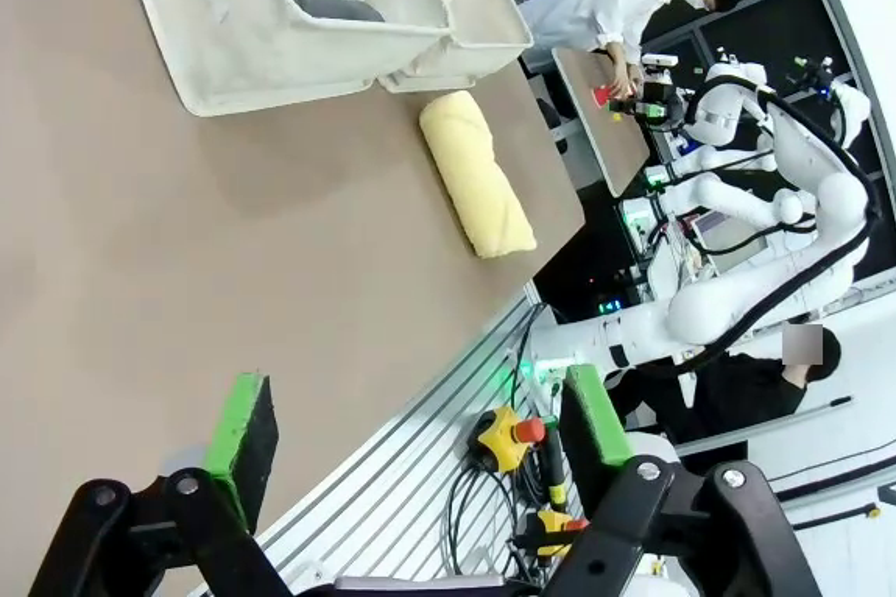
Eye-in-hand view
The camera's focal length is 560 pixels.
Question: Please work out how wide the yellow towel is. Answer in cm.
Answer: 6.9 centimetres

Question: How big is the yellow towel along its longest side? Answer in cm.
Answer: 21.2 centimetres

